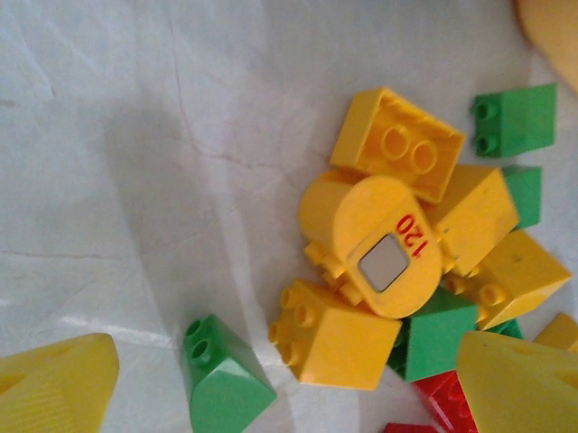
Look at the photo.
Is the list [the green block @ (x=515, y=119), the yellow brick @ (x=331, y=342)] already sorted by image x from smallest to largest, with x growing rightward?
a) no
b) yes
a) no
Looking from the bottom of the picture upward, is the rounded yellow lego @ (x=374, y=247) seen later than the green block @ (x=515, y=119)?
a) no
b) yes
a) no
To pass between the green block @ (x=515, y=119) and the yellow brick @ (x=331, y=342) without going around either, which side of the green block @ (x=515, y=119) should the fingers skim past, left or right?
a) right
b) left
b) left
